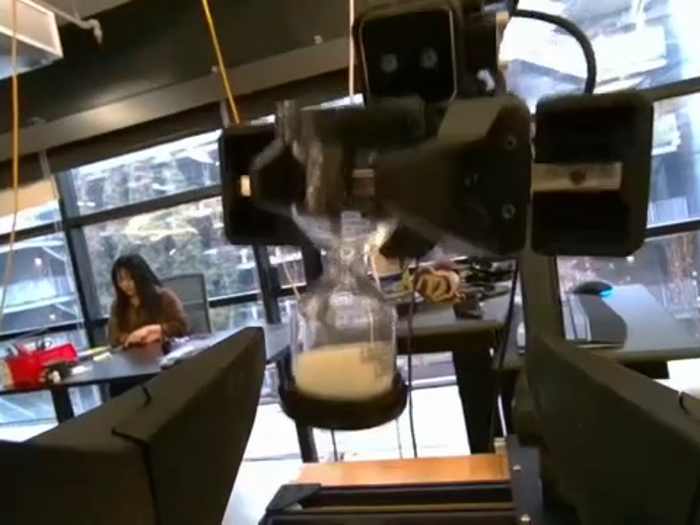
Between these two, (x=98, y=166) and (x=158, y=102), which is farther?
(x=98, y=166)

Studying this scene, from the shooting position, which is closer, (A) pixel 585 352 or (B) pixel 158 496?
(B) pixel 158 496

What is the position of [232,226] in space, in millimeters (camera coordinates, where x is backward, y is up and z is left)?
(-236, 18, 59)

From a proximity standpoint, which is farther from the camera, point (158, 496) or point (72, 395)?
point (72, 395)

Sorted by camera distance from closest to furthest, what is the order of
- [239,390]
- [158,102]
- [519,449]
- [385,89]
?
[239,390]
[385,89]
[519,449]
[158,102]

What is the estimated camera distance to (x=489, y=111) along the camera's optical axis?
6.72 inches

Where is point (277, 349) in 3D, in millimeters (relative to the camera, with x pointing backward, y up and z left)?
(-1942, -357, 298)

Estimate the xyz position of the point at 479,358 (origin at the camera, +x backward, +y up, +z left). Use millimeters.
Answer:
(-929, -188, -254)

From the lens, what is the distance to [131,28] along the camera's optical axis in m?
3.185

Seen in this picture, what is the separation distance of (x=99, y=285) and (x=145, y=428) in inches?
160.96

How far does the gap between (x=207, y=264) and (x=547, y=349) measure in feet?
11.781

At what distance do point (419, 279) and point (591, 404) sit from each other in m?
1.181

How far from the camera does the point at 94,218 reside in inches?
143.02

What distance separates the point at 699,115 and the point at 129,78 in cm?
365.1

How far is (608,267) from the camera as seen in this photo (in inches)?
119.30

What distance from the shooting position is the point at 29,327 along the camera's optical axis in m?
3.782

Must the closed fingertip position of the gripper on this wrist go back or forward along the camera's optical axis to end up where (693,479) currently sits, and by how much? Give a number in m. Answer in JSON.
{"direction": "back", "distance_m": 0.050}

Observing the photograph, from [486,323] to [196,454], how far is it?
90.7 cm

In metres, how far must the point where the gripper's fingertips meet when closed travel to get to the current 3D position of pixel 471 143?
0.086

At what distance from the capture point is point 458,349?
3.092 feet

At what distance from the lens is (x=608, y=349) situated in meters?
0.843

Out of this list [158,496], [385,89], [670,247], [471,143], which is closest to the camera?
[158,496]

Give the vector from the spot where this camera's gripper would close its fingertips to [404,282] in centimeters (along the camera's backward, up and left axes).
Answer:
(-124.3, -3.6, -14.6)

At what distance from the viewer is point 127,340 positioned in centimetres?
245.2

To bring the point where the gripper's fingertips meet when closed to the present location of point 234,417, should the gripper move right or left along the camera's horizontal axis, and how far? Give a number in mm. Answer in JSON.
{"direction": "left", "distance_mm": 31}

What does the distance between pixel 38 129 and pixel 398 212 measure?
4.110 meters

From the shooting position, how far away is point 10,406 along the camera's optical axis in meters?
3.744
